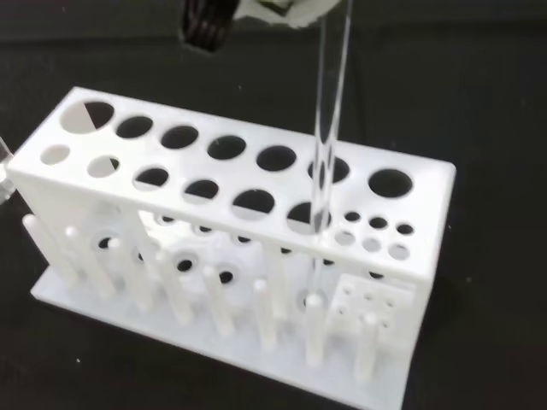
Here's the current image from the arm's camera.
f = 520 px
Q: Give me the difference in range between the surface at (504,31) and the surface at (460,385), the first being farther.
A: 20 cm.
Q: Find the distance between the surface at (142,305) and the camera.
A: 31 cm.
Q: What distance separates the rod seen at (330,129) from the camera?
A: 18 cm.
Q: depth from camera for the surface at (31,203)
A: 30 cm.
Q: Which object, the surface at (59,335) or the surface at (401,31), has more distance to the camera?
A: The surface at (401,31).
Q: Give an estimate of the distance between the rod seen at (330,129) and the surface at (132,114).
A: 16 cm.
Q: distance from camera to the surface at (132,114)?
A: 30 cm.
